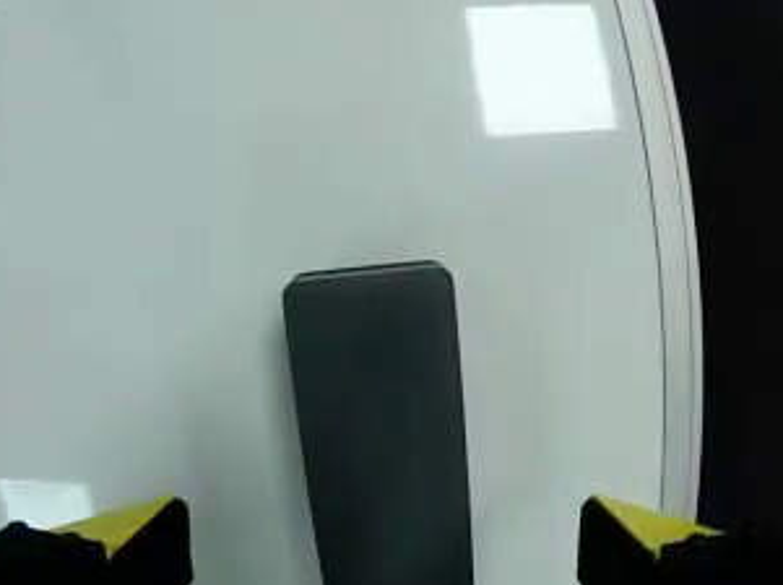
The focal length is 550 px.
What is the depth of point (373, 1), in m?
0.178
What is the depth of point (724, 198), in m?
0.178
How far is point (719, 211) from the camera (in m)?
0.179
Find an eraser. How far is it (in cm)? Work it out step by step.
Position in the image: (381, 440)
Edge pixels: (302, 450), (465, 434)
Size in the image = √((465 - 302)² + (450 - 434)²) = 164 px
Actual size ≈ 4.6 cm
Depth = focal length × actual size / size in the image = 550 × 4.6 / 164 = 15.4 cm
